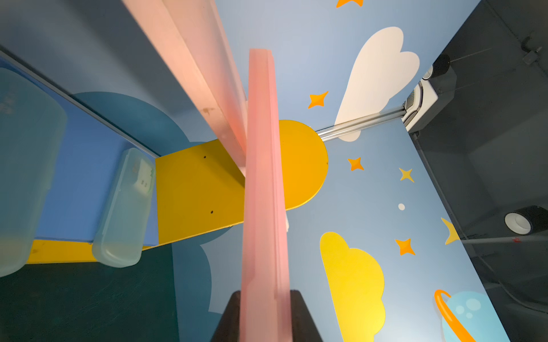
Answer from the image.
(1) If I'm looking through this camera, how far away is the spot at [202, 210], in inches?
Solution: 16.6
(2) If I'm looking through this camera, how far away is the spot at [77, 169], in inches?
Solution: 11.1
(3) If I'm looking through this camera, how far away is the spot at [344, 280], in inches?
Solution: 24.9
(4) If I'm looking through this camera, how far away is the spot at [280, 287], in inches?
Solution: 2.9
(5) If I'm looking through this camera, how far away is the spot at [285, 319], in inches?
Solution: 2.8
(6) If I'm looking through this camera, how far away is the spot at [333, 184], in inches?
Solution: 28.0
